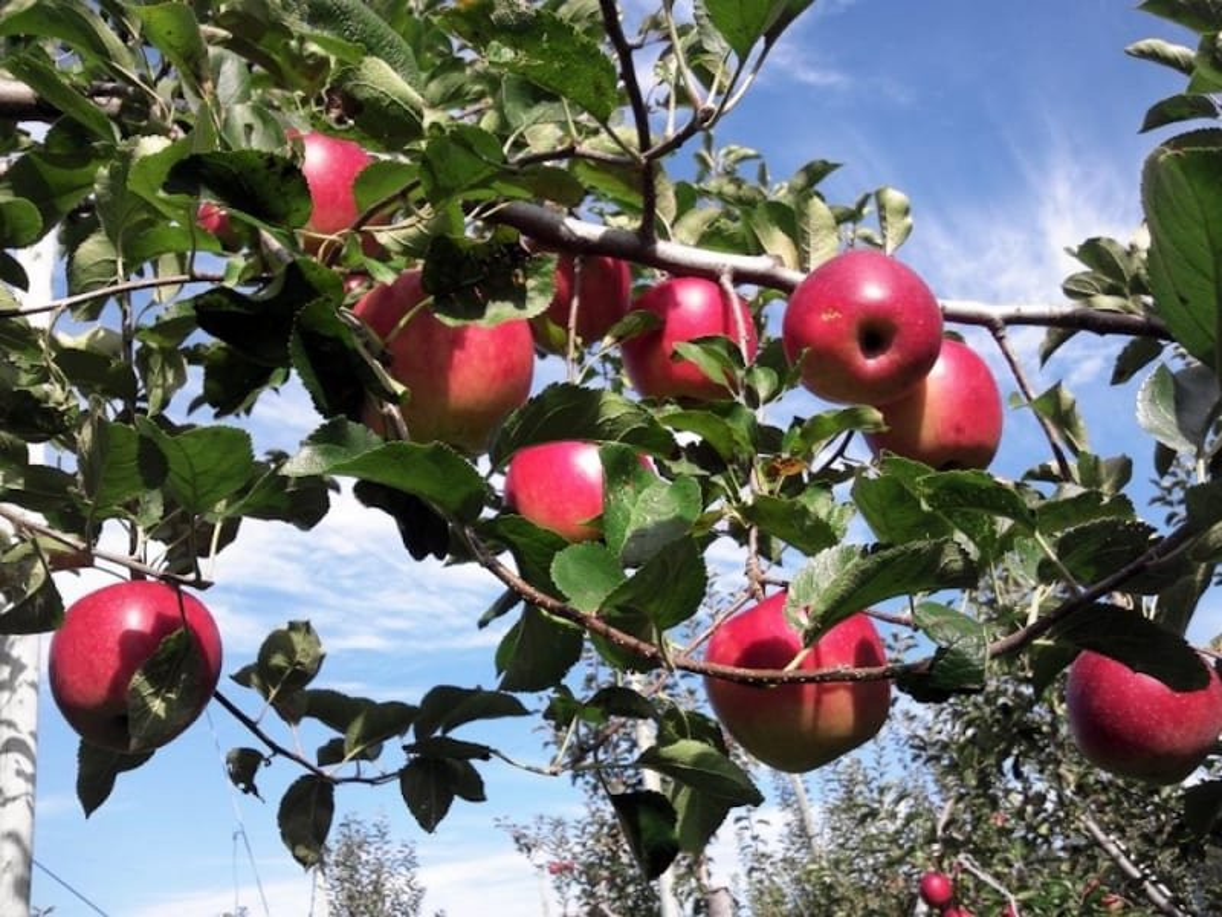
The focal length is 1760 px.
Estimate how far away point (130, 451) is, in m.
0.718
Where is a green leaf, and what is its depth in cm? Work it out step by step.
Position in the image: (393, 466)
Endpoints: (303, 443), (486, 489)
Apparent size = sqrt((486 - 303)**2 + (489 - 443)**2) = 189 px
Real size ~ 6.9 cm
Distance = focal length * real size / apparent size = 1760 * 6.9 / 189 = 64.3 cm
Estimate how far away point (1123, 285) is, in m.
0.903
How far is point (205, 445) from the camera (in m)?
0.704
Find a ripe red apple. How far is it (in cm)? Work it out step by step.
Position in the image: (449, 366)
Endpoints: (368, 292), (504, 414)
Apparent size = sqrt((504 - 368)**2 + (414 - 292)**2) = 183 px
Real size ~ 7.9 cm
Distance = focal length * real size / apparent size = 1760 * 7.9 / 183 = 76.0 cm
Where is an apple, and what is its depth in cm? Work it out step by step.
Position in the image: (796, 706)
Endpoints: (706, 653), (883, 722)
Apparent size = sqrt((883 - 706)**2 + (722 - 653)**2) = 190 px
Real size ~ 8.5 cm
Distance = focal length * real size / apparent size = 1760 * 8.5 / 190 = 78.7 cm
